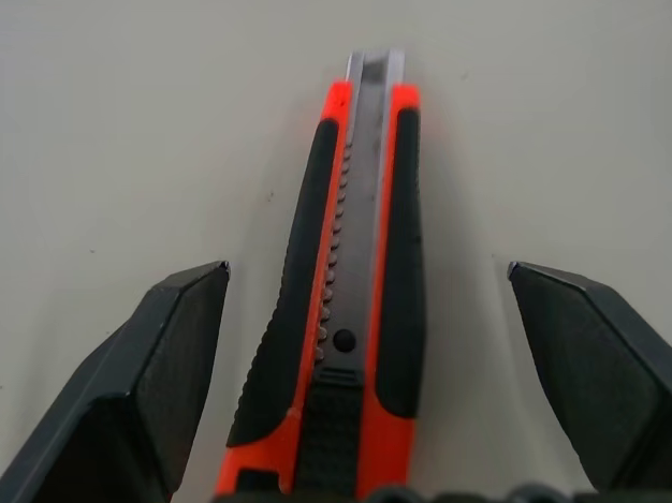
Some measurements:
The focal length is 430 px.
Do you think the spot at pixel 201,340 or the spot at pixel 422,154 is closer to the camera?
the spot at pixel 201,340
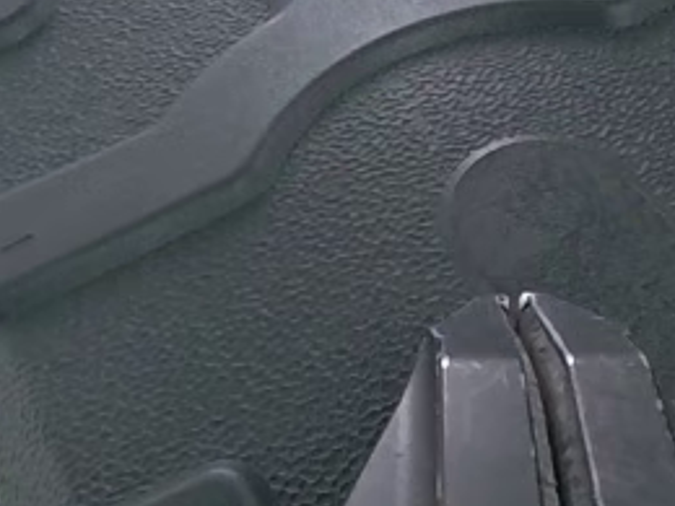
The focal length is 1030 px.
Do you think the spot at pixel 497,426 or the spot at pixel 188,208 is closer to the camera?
the spot at pixel 497,426
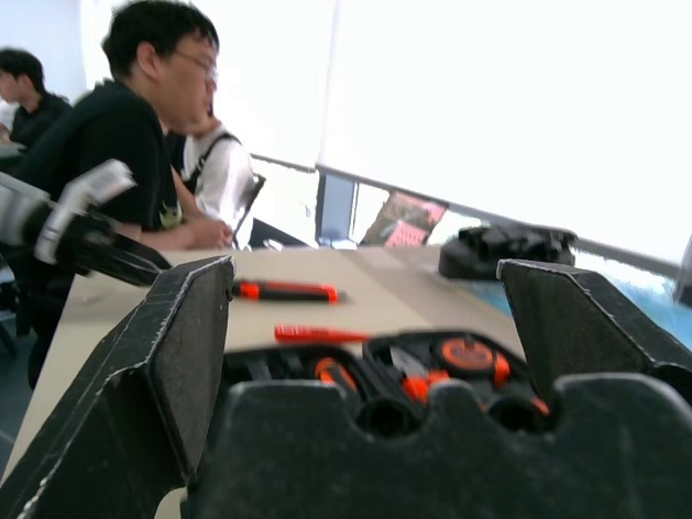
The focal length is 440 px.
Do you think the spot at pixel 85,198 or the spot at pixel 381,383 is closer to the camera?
the spot at pixel 381,383
